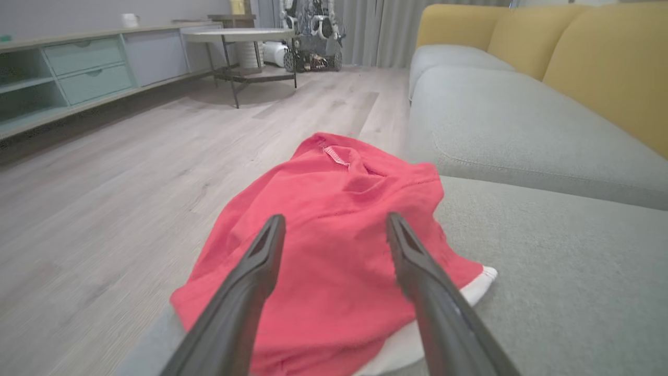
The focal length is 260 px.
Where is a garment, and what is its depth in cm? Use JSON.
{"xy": [334, 245], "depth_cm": 16.9}
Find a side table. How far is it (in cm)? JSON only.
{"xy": [240, 36], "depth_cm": 162.3}
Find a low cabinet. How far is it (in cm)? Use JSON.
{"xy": [68, 68], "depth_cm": 126.5}
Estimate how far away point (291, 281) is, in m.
0.18
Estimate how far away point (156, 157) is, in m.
1.21
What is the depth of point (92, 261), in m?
0.71
